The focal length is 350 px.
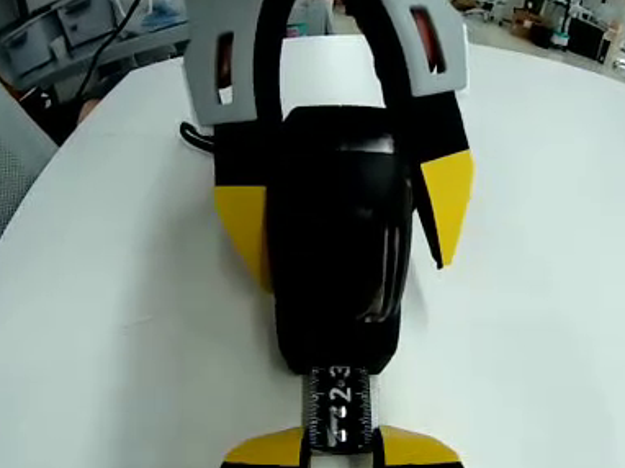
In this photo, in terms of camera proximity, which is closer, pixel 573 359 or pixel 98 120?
pixel 573 359

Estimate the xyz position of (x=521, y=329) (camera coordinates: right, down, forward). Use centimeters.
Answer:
(9.9, 4.4, 13.9)

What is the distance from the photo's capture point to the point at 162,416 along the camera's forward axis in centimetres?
12.5

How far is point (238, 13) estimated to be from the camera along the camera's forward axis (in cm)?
9.9

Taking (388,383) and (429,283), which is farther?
(429,283)

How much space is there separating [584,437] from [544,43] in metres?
4.656

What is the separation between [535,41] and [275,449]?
15.580 feet

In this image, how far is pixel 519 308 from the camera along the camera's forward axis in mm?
147

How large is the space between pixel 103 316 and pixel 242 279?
8.3 centimetres

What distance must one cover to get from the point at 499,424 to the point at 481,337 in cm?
4.2

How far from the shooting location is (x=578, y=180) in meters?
0.215

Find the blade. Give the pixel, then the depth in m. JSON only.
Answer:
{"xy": [339, 408], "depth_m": 0.109}

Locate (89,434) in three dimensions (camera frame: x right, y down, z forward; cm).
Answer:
(-10.8, 8.9, 11.7)

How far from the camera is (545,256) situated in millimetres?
168

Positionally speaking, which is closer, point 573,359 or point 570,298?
point 573,359

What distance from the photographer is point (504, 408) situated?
0.116 metres

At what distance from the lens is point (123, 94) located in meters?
0.389

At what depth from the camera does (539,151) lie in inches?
9.47
